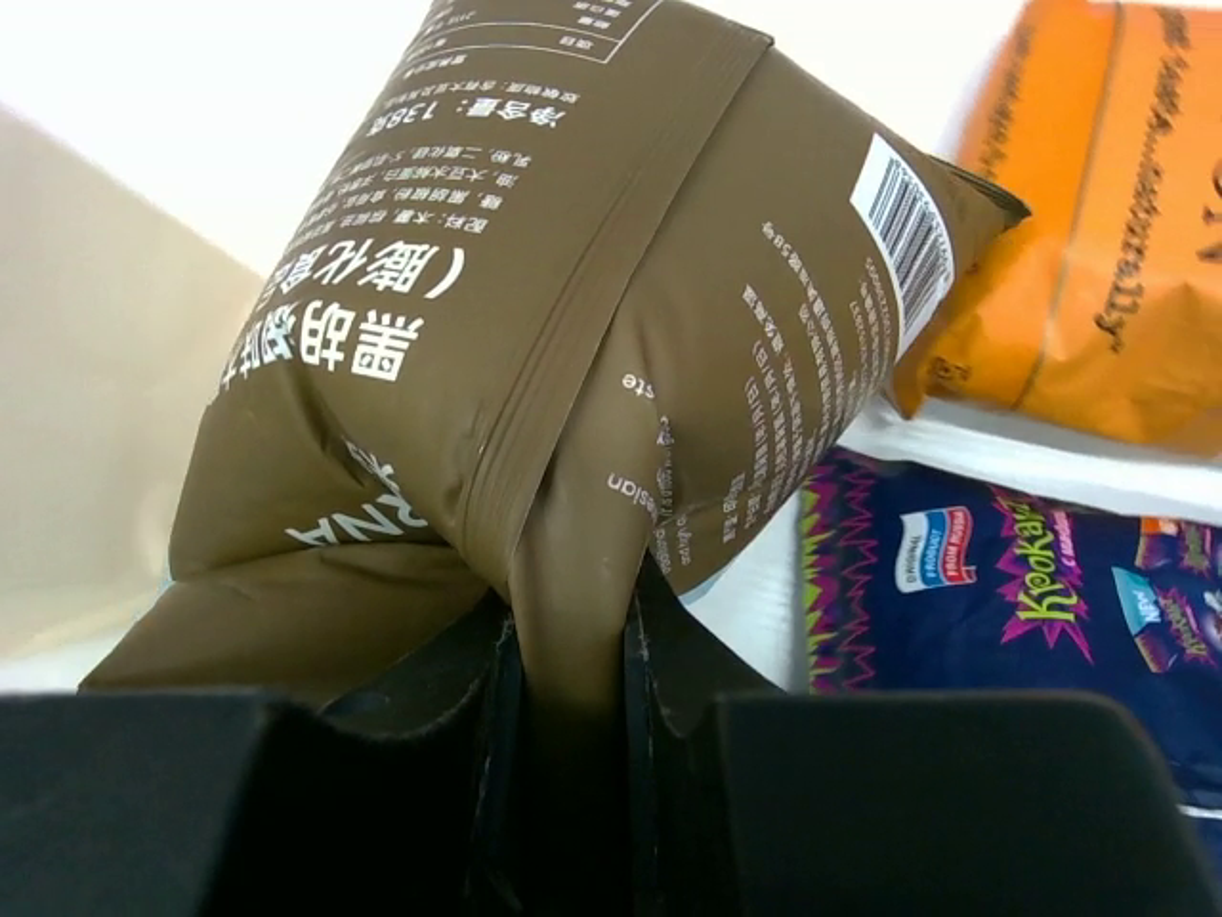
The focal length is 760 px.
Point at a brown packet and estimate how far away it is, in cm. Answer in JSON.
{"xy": [579, 304], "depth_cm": 11.0}
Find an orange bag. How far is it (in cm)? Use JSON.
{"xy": [1083, 325], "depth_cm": 21.4}
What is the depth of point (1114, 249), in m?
0.208
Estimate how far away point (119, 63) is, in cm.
33.1
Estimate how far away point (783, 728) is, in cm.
3.3
